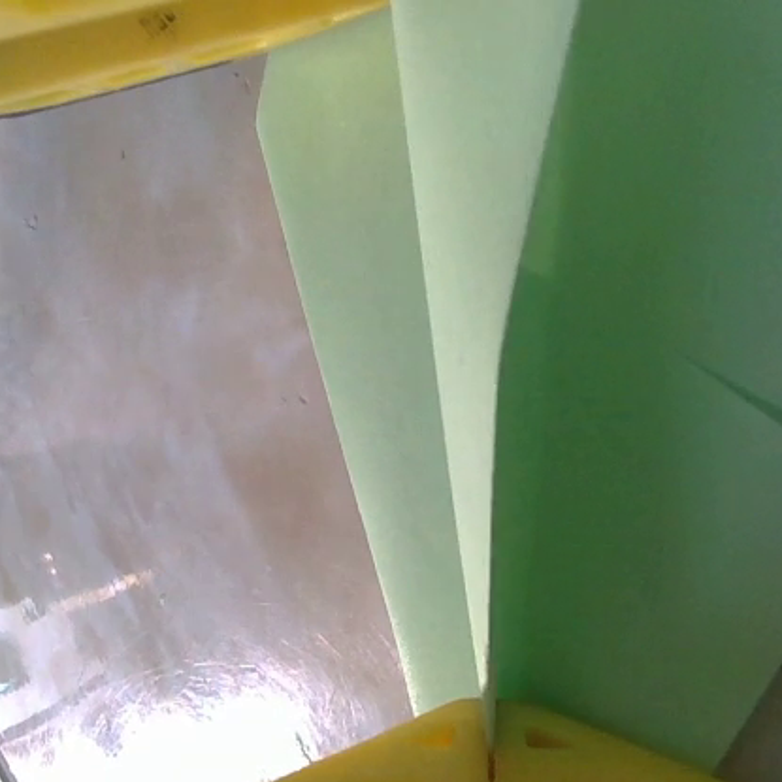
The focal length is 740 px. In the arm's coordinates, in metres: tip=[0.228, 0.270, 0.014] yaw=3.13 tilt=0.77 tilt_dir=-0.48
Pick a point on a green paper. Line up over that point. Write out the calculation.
Green paper: pixel (334, 140)
Where the gripper would land: (504, 730)
Error right in the image: about -0.027 m
Error up in the image: about 0.078 m
Image right, in the arm's axes = (cos(yaw), sin(yaw)) = (cos(3.13), sin(3.13)) = (-1.000, 0.012)
Image up, in the arm's axes = (-sin(yaw), cos(yaw)) = (-0.012, -1.000)
Move = error right * image right + error up * image up = -0.027 * (-1.000, 0.012) + 0.078 * (-0.012, -1.000) = (0.026, -0.078) m
Goal = tip + move = (0.228, 0.270) + (0.026, -0.078) = (0.254, 0.192) m
Length of the move = sqrt(0.026^2 + (-0.078)^2) = 0.082 m
Lined up before moving (within 0.02 m)? 0.082 >= 0.02, so no
